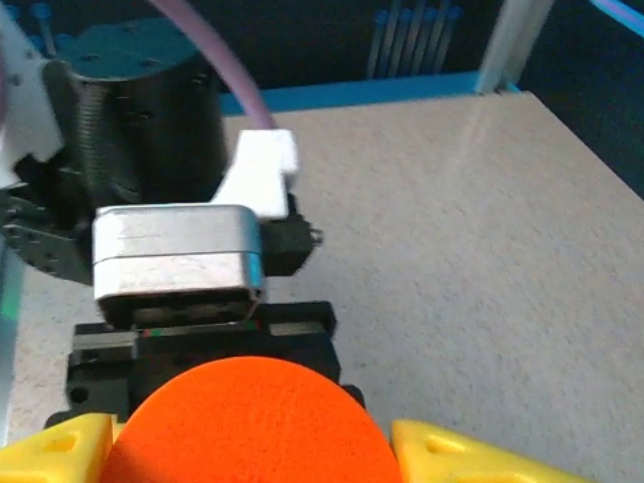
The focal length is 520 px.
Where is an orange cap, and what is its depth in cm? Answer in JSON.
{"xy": [251, 463], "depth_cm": 7.4}
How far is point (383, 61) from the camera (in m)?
0.78
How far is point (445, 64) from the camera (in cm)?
80.2
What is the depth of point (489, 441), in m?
0.41
